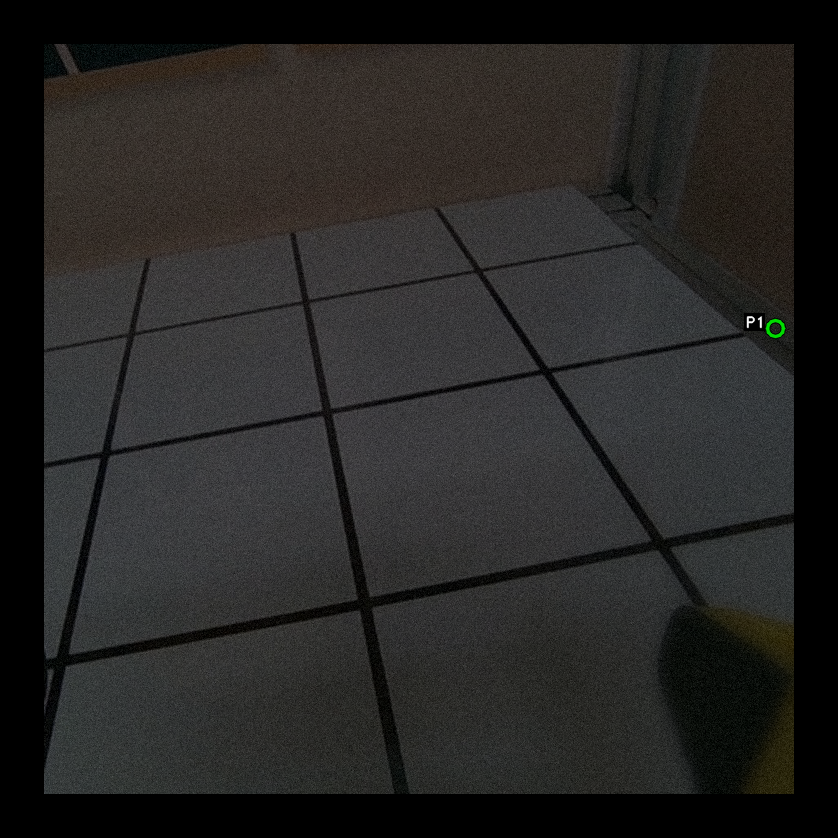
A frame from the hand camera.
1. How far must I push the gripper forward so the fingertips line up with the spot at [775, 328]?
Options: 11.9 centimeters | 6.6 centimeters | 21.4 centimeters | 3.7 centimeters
21.4 centimeters
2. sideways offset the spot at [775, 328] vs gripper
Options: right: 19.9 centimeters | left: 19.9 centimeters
right: 19.9 centimeters
